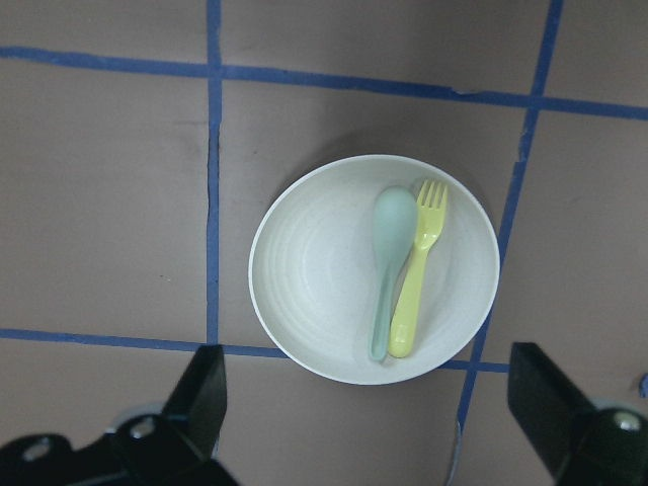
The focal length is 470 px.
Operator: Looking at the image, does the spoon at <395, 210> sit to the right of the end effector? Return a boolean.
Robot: True
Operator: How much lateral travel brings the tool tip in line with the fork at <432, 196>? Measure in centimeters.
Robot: 6.2 cm right, roughly.
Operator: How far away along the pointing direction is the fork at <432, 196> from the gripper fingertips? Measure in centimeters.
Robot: Roughly 22.0 cm.
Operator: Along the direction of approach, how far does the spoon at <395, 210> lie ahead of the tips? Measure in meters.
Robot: Approx. 0.227 m.
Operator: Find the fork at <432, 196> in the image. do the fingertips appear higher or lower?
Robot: The fingertips are lower in the image.
